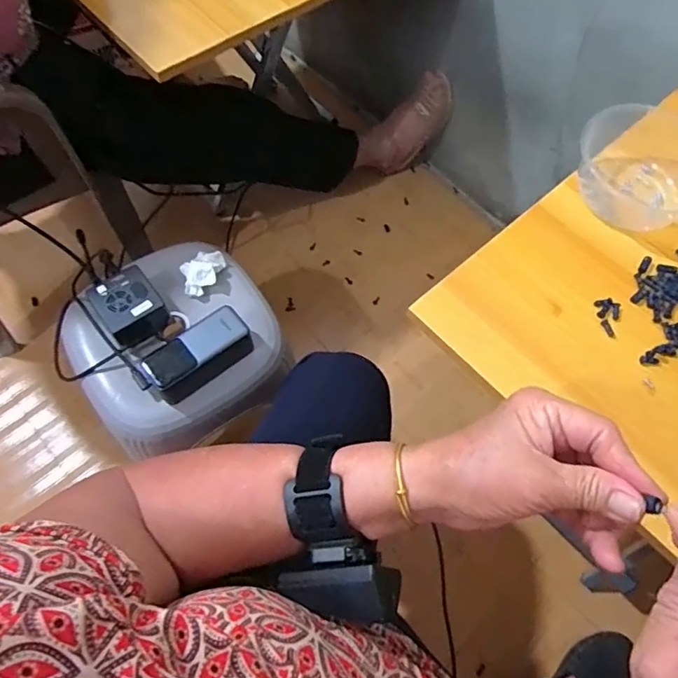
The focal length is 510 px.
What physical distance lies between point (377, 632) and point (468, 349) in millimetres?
247

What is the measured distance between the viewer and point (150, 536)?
0.935 ft

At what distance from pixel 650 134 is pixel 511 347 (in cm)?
29.2

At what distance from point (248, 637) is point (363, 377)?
1.234 feet

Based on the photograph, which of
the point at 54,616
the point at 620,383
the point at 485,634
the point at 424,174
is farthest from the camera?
the point at 424,174

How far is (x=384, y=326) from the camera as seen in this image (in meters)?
1.024

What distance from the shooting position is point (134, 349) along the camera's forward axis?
63.9cm

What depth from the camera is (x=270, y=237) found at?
1090mm

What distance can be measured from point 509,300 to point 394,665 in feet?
1.059

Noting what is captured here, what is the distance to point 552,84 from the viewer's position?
0.863 metres

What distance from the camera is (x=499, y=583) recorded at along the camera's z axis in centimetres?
79.5

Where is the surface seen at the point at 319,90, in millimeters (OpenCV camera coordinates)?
(-55, -684, 1411)

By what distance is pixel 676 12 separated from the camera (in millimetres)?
687

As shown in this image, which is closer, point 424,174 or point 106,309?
point 106,309

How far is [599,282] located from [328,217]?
0.724 metres

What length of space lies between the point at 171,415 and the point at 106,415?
72 millimetres

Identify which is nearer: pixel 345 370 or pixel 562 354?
pixel 562 354

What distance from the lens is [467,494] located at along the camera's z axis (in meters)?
0.254

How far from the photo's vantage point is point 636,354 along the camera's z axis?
0.465m

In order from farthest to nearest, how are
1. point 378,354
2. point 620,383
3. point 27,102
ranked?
point 378,354 > point 27,102 > point 620,383

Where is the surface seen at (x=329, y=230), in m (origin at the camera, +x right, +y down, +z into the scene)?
(-0.021, -0.237, 1.115)

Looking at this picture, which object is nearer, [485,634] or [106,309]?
[106,309]

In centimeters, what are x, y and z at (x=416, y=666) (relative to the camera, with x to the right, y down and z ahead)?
(4.7, 19.9, 31.2)
